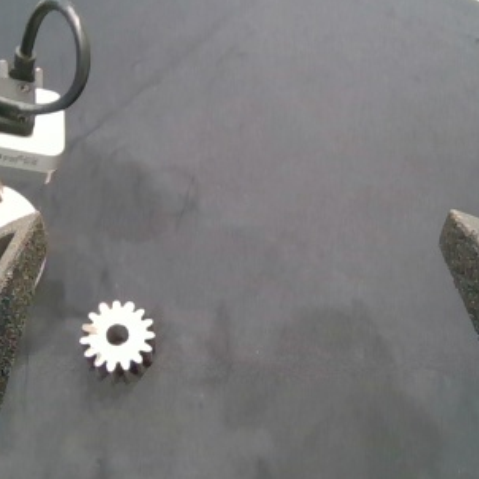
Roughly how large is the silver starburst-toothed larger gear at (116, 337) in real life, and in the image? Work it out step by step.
True span ≈ 4.8 cm
Edge pixels: (83, 337), (153, 337)
Span in the image = 153 - 83 = 70 px
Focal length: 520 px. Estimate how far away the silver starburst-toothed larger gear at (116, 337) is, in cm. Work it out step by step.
Depth = focal length * true span / span in the image = 520 * 4.8 / 70 = 35.7 cm
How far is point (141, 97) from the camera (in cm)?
49.9
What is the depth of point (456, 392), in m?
0.37
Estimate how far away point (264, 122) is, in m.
0.49
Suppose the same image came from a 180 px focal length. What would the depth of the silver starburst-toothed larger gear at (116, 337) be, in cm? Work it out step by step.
Depth = focal length * true span / span in the image = 180 * 4.8 / 70 = 12.3 cm
